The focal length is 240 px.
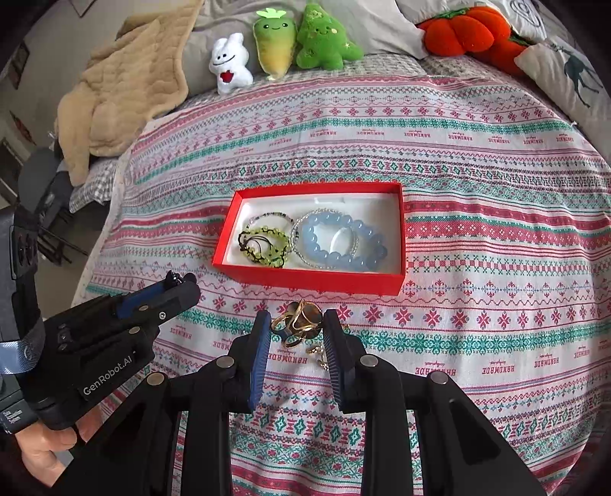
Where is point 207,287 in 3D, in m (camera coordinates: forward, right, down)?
(0.267, -0.109, 0.036)

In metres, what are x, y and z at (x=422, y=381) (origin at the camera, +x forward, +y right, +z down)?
(0.067, 0.045, 0.044)

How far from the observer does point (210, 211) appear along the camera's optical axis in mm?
315

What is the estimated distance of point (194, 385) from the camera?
6.4 cm

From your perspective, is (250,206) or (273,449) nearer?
(273,449)

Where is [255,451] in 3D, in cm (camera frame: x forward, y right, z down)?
(16.4, -4.1, 18.5)

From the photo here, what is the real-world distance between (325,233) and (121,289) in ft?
1.10

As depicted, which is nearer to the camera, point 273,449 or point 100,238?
point 273,449

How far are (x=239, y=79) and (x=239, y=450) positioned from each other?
2.438 ft

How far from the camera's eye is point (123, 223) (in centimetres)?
38.8

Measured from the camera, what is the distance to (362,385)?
0.229ft

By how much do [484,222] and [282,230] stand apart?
226 mm

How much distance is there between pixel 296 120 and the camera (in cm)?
34.5

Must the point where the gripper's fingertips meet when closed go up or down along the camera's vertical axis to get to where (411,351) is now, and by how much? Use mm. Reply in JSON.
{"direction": "down", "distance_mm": 47}

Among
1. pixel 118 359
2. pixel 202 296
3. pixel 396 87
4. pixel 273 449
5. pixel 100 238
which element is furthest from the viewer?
pixel 100 238

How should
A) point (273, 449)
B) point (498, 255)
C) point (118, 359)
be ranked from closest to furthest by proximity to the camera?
point (118, 359) < point (273, 449) < point (498, 255)

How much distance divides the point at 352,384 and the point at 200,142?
49.6cm

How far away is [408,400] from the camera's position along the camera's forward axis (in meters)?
0.06

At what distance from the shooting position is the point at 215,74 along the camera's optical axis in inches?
19.11

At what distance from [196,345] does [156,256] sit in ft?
0.51

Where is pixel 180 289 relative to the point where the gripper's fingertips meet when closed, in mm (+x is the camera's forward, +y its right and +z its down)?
(20, -84, -14)

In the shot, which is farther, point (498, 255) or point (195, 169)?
point (195, 169)

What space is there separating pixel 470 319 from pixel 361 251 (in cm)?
12.4

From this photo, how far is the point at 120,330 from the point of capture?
0.10 meters

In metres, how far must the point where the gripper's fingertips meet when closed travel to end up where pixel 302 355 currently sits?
0.10

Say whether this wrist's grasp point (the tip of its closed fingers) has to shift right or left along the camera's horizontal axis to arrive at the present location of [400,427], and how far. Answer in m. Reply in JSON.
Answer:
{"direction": "right", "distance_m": 0.026}

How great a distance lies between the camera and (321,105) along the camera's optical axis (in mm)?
329
